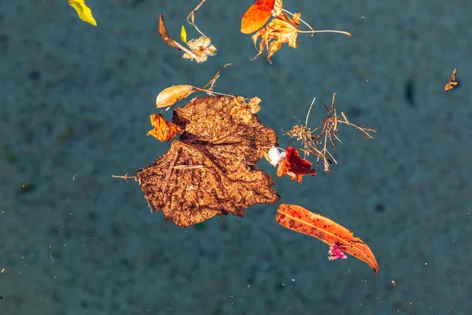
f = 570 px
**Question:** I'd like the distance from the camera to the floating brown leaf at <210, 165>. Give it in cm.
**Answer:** 45.0 cm

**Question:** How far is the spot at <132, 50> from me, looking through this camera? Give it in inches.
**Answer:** 18.1 in

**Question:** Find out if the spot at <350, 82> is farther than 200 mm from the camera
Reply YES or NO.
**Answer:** YES

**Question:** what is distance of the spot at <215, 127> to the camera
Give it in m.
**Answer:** 0.448 m

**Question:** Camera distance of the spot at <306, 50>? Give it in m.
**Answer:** 0.459 m

